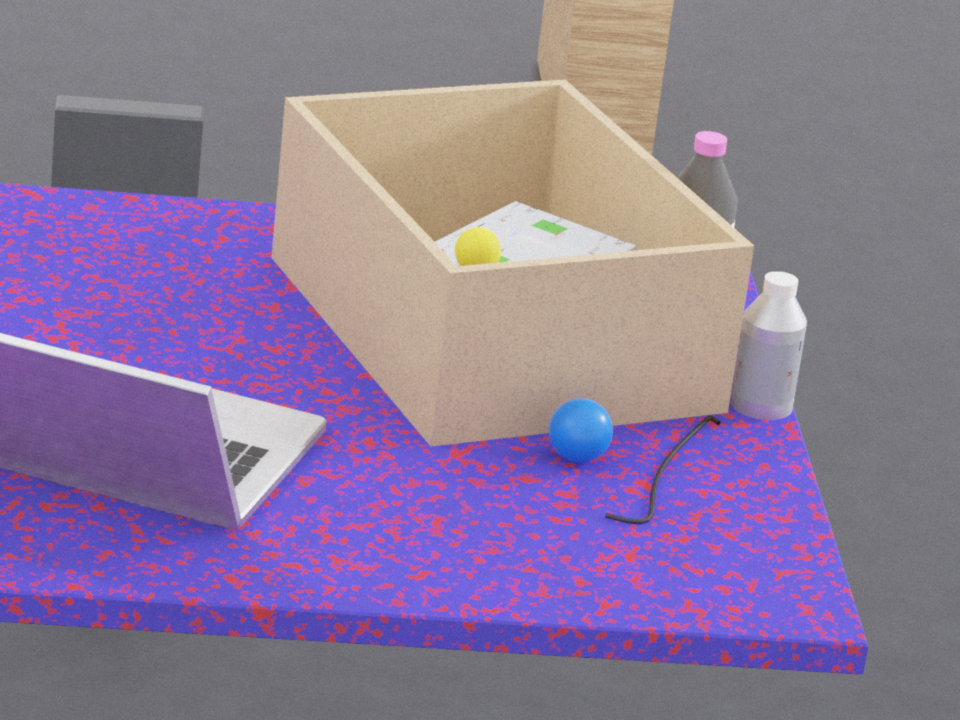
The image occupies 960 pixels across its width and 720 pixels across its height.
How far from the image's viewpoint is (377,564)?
2.676 metres

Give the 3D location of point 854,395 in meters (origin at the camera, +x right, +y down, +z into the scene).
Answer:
(0.582, 0.055, 5.035)

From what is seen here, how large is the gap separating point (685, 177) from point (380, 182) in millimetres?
316

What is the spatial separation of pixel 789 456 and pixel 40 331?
2.290ft

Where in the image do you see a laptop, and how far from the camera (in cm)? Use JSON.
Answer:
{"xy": [144, 434], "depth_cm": 262.4}

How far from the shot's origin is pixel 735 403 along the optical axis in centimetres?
300.0

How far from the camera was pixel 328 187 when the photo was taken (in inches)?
119.59

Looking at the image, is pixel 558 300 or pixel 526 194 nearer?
pixel 558 300

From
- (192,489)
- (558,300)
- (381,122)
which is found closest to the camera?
(192,489)

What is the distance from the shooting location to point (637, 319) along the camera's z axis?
2903 millimetres

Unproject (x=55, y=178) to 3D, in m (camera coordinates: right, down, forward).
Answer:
(-0.613, -0.262, 4.682)

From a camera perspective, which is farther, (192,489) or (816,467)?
(816,467)

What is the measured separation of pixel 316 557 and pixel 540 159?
0.714 meters

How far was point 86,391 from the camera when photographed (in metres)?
2.600

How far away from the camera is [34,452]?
2.711 m

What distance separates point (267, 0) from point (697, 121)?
36.17 inches

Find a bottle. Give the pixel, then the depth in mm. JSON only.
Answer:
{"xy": [769, 351], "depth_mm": 2959}

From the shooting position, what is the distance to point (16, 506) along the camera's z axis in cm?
269.8

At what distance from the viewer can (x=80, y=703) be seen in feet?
13.197
